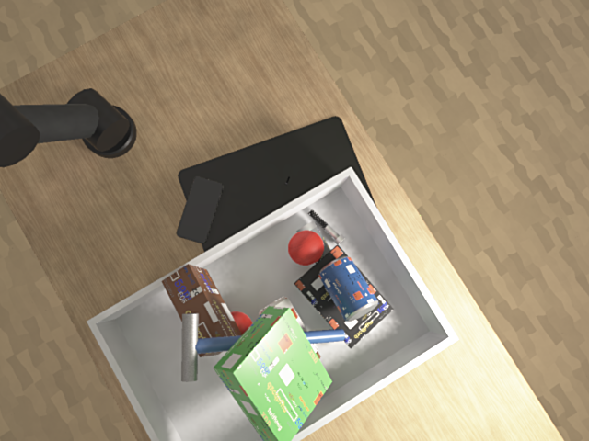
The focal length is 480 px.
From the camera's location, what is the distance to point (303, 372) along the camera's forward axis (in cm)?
87.2

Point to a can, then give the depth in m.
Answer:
[348,288], 0.910 m

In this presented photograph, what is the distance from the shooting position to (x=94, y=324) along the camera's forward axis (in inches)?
35.92

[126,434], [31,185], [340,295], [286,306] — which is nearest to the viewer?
[340,295]

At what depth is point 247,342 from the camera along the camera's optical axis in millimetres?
823

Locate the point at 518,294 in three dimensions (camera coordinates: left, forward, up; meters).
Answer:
(-0.898, 1.944, -0.297)

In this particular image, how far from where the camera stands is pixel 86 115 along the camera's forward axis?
0.916 metres

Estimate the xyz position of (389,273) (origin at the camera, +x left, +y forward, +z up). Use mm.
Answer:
(-211, 1071, -118)

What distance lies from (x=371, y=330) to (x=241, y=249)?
33.5 centimetres

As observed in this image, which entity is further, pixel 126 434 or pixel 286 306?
pixel 126 434

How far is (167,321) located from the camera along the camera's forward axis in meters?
1.034

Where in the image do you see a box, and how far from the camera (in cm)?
[201,299], 88.3 cm

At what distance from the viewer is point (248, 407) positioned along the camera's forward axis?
81.2 centimetres

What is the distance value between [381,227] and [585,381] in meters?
1.493

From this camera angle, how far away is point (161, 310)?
103.6 cm

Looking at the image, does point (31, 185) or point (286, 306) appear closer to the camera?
point (286, 306)

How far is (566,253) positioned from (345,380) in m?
1.385

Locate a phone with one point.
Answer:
(200,209)

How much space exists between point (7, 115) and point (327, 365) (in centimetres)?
76.5

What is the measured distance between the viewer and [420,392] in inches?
41.24
